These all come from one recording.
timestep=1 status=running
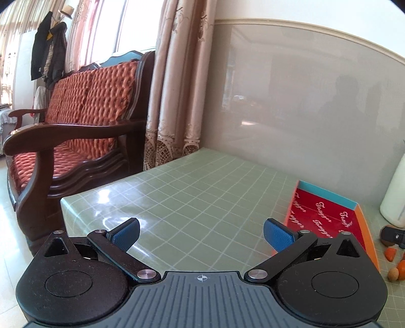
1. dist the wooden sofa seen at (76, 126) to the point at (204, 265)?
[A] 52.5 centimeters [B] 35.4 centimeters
[A]
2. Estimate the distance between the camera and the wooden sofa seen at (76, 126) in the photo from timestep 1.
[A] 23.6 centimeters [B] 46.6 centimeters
[B]
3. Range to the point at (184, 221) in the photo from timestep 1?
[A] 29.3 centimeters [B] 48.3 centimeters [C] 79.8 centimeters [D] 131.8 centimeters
[A]
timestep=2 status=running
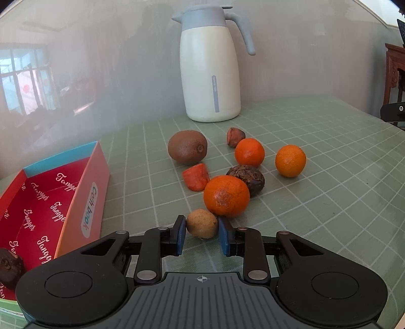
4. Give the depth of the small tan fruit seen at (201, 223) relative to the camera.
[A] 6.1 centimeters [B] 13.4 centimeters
[B]
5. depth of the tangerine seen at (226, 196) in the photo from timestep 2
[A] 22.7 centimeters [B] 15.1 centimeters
[B]
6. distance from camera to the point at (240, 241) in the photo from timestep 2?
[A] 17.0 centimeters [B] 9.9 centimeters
[B]
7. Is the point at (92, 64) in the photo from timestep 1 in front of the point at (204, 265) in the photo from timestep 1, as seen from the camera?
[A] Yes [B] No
[B]
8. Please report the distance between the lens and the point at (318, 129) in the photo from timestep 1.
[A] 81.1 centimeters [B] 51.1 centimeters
[B]
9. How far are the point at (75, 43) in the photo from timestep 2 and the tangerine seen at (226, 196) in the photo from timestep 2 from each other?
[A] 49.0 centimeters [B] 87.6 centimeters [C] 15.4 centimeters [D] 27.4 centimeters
[A]
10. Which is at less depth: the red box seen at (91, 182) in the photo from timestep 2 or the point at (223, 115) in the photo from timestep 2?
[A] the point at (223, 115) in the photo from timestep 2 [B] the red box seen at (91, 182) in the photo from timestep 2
[B]
